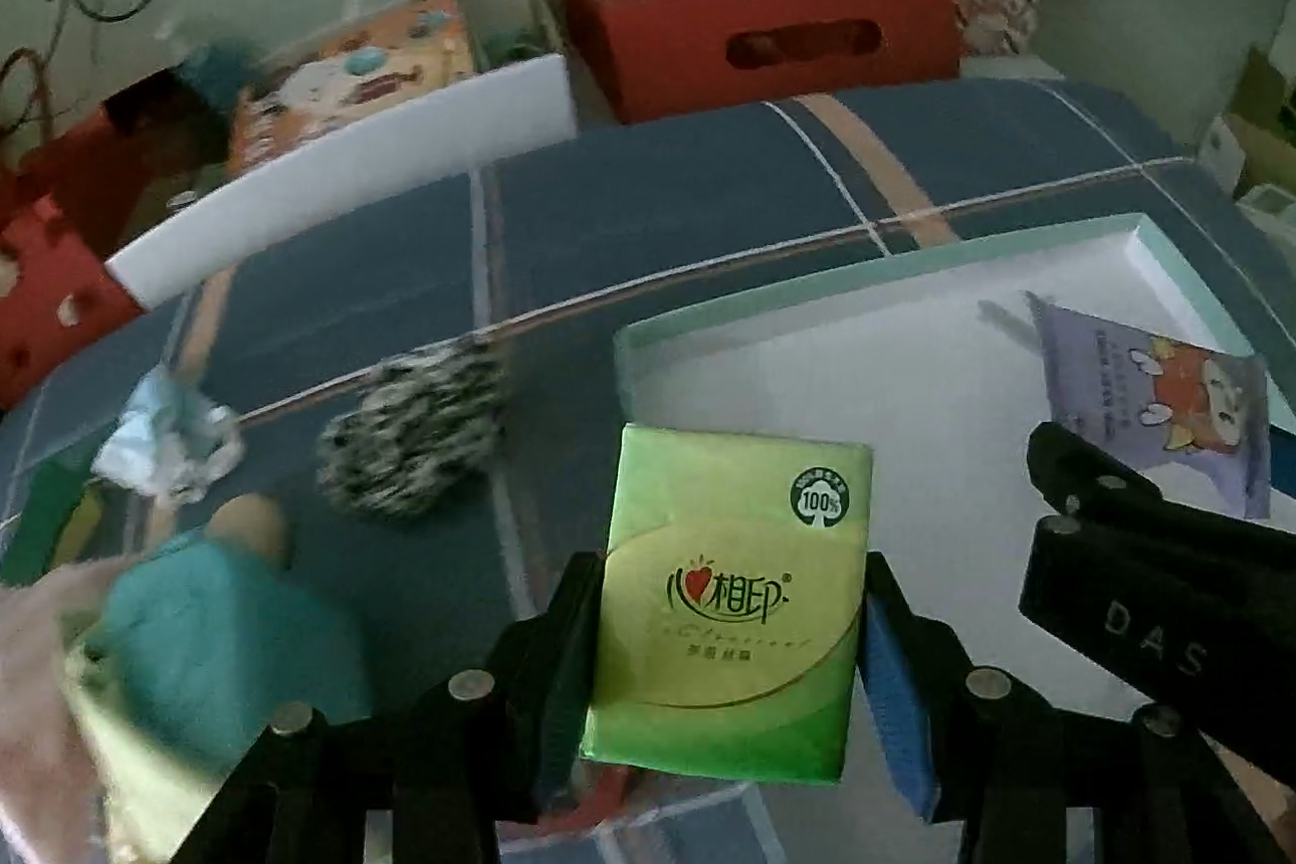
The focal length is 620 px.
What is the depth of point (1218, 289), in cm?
27.8
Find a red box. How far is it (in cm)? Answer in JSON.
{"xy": [753, 12], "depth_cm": 42.2}
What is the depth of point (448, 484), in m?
0.21
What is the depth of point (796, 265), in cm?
29.1
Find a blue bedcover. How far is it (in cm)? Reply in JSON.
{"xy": [675, 221], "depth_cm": 31.1}
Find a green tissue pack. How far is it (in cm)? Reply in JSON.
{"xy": [729, 594], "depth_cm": 10.2}
